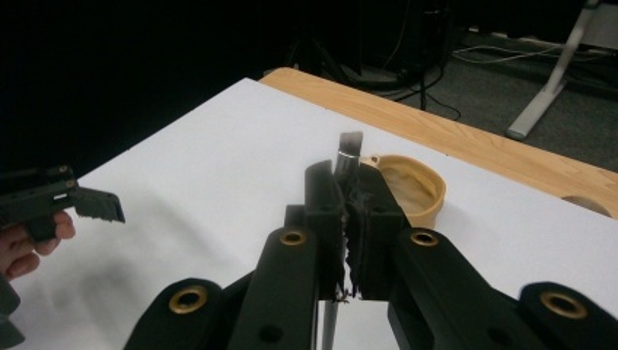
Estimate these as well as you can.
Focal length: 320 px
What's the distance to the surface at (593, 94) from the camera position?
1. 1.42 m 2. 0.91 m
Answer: 1
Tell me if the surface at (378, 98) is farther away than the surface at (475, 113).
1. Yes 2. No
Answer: 2
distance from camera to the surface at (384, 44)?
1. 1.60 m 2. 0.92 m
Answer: 1
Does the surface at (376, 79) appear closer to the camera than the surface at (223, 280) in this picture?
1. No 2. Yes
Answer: 1
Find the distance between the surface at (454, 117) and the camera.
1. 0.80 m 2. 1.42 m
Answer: 2
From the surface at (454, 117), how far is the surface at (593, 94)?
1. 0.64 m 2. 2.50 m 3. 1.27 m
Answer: 1
